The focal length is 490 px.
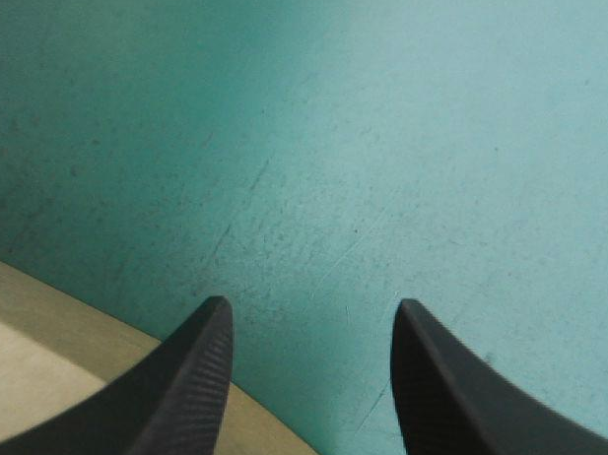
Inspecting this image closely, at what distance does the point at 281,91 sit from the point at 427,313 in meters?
0.276

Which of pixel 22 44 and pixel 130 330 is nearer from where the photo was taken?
pixel 130 330

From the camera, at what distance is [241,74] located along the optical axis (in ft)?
1.166

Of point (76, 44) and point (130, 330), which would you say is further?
point (76, 44)

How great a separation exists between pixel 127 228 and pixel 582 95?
337mm

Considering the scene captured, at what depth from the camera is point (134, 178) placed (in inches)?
13.51

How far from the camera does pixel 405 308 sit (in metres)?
0.113

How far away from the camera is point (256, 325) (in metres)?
0.327

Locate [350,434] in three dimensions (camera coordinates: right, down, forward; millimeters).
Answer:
(29, 130, 315)

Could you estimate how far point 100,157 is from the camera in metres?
0.345

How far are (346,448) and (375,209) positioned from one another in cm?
15.5

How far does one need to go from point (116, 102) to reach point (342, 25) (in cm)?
17.6

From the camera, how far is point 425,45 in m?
0.358

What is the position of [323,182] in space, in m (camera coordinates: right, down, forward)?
(0.014, -0.032, 0.342)

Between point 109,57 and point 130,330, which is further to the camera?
point 109,57

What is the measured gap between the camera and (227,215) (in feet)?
1.111

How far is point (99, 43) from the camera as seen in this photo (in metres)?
0.359

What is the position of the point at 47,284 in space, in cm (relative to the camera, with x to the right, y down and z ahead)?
(-17.1, 3.8, 33.2)

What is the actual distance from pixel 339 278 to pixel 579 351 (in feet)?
0.528

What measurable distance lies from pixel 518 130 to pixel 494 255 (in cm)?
9.3

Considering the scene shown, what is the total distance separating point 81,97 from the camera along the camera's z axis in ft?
1.157
